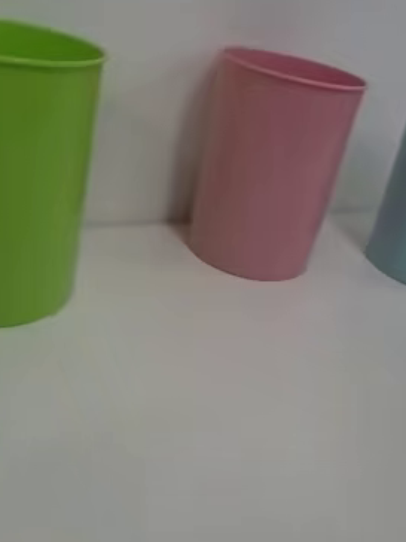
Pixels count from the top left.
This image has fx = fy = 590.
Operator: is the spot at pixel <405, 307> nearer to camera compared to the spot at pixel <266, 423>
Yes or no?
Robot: no
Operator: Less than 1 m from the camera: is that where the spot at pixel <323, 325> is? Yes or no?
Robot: yes
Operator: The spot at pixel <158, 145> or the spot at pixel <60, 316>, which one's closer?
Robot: the spot at pixel <60, 316>
